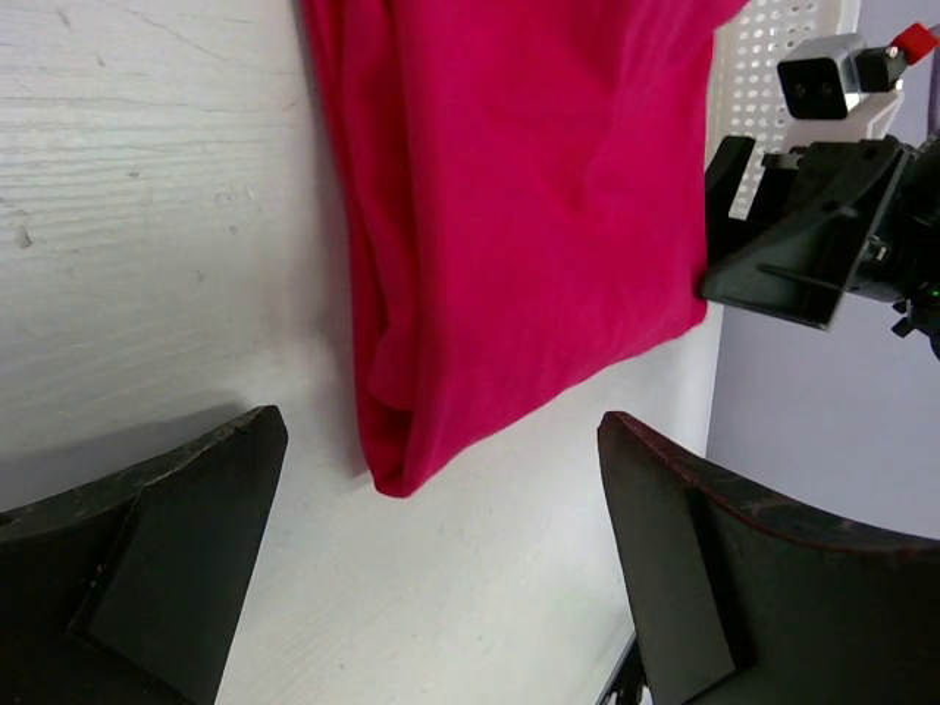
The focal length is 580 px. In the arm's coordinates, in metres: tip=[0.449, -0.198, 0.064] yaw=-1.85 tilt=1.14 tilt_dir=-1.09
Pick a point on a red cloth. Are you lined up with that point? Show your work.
Red cloth: pixel (520, 138)
Going straight down, the gripper lands at: (324, 399)
Error right in the image ≈ 0.057 m
Error up in the image ≈ 0.078 m
Image right, in the arm's axes = (cos(yaw), sin(yaw)) = (cos(-1.85), sin(-1.85)) = (-0.276, -0.961)
Image up, in the arm's axes = (-sin(yaw), cos(yaw)) = (0.961, -0.276)
Move = error right × image right + error up × image up = 0.057 × (-0.276, -0.961) + 0.078 × (0.961, -0.276) = (0.059, -0.076) m
Target = tip + move = (0.449, -0.198) + (0.059, -0.076) = (0.508, -0.274) m
Distance to move = √(0.059² + (-0.076)²) = 0.096 m
Lined up (within 0.02 m)? 0.096 ≥ 0.02, so no
